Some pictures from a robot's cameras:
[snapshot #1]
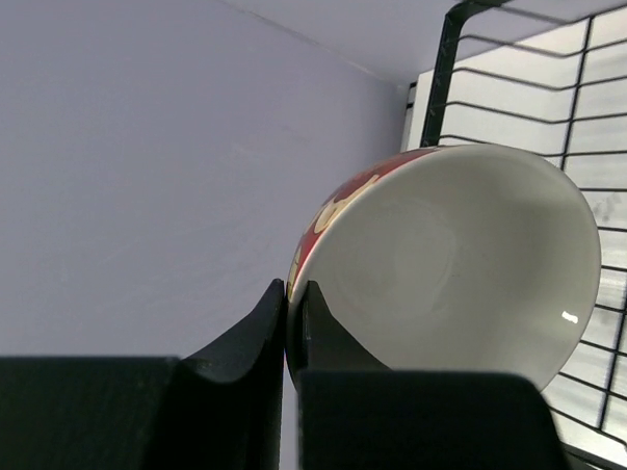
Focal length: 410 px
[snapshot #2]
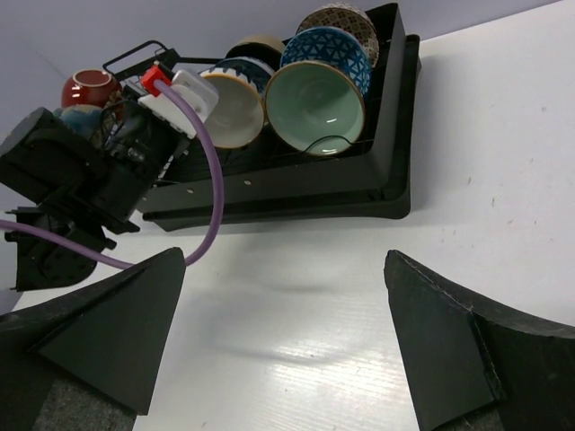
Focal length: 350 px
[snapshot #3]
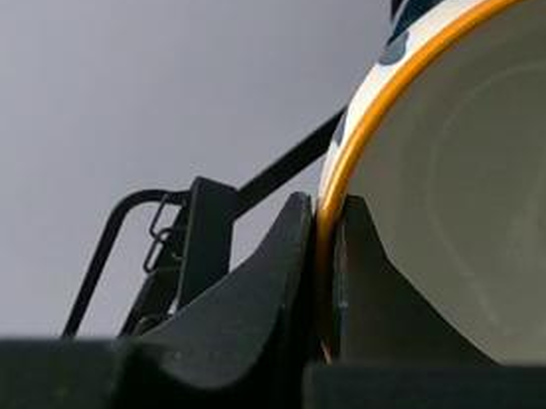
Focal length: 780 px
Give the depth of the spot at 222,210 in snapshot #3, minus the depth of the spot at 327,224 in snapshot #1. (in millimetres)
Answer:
207 mm.
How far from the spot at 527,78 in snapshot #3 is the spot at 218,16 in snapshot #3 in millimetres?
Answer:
228 mm.
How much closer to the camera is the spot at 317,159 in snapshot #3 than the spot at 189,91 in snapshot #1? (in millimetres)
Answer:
105 mm.
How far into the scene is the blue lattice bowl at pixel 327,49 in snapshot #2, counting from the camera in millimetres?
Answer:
413 mm.
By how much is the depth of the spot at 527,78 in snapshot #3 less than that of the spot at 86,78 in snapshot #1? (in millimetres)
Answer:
237 mm.
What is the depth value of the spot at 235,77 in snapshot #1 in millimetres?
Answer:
471 mm.
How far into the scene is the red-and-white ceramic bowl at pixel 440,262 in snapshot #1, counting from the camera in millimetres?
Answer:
181 mm.
